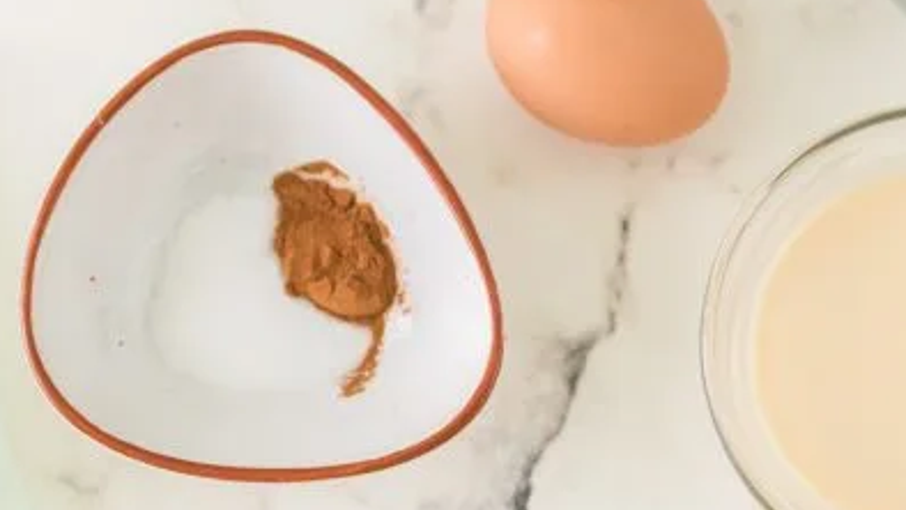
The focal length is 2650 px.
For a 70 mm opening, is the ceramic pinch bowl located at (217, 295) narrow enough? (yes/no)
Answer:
no
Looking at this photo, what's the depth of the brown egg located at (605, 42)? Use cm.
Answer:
around 57.2 cm
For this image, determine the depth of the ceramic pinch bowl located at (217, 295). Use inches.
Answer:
around 23.7 in
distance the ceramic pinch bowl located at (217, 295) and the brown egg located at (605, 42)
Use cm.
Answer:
around 10.5 cm
